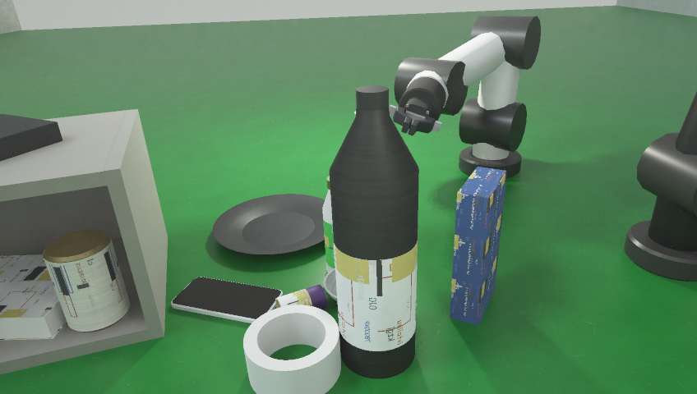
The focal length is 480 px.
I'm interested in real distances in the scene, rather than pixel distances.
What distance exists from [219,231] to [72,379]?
321mm

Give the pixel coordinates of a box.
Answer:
[477, 243]

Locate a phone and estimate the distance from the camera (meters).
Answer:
(226, 299), 0.658 meters

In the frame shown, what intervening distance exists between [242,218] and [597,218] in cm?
63.0

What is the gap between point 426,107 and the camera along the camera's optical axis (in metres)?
0.771

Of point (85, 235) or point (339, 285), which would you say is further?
point (85, 235)

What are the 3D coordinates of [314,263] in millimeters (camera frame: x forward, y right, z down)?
(746, -53, 103)

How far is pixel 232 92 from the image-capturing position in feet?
6.144

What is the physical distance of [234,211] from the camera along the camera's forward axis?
2.905ft

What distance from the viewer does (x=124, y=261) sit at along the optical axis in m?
0.743

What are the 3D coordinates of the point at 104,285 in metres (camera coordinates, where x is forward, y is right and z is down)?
(0.580, -0.295, 0.107)

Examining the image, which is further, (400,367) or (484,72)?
(484,72)

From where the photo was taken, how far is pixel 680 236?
0.663 m

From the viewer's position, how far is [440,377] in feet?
1.732

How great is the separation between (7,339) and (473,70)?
0.843 meters

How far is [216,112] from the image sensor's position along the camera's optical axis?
5.246 ft

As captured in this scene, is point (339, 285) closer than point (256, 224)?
Yes

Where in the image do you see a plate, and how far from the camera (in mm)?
(271,224), 859 mm

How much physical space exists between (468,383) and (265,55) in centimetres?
247.2

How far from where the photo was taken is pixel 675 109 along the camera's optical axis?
1.411 m

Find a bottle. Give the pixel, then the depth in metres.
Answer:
(375, 240), 0.454 metres
